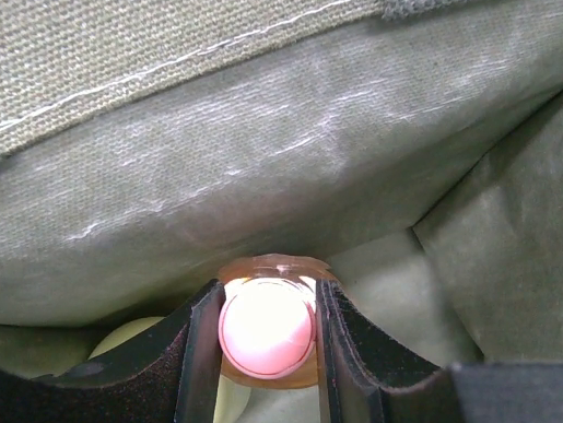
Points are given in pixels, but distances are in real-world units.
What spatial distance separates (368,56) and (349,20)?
0.010m

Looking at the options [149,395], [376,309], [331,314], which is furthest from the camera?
[376,309]

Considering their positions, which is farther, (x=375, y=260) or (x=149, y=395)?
(x=375, y=260)

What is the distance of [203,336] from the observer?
0.104m

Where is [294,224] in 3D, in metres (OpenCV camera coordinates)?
(0.005, 0.005, 0.157)

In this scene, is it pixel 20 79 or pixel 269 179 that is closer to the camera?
pixel 20 79

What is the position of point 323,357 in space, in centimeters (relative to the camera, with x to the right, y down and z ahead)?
(1.1, 3.8, 10.9)

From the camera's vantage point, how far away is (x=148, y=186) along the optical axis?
97 millimetres

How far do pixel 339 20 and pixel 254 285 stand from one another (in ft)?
0.253

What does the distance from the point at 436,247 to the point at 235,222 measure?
0.640 ft

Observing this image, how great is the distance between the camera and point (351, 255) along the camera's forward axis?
1.112ft

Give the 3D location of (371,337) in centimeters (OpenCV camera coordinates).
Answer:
(2.0, 2.7, 9.1)

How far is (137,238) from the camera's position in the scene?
113 mm

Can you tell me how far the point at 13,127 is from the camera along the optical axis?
2.96 inches

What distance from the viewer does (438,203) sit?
10.48 inches

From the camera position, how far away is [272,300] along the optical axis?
12.7cm

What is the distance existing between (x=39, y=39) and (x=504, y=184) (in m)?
0.183

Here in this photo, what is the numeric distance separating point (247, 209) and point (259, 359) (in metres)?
0.043

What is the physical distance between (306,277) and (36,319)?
0.100m

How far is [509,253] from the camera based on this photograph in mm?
194

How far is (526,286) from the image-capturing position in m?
0.185

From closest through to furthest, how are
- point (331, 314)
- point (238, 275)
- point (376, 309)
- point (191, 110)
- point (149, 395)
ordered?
point (149, 395), point (191, 110), point (331, 314), point (238, 275), point (376, 309)

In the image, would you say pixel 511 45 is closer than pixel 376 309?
Yes
